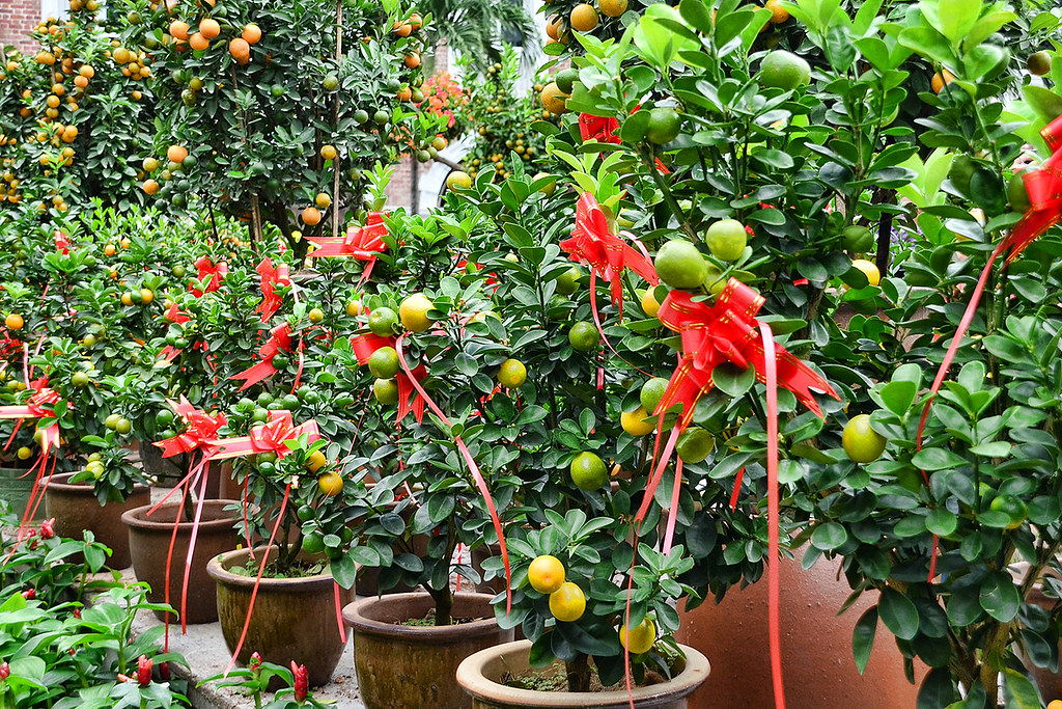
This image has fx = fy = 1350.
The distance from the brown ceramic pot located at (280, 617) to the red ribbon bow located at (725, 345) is 4.2 ft.
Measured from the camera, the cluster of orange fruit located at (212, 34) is 8.9 ft away.
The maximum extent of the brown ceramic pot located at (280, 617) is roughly 0.8 ft.
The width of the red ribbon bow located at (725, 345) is 0.5 ft.
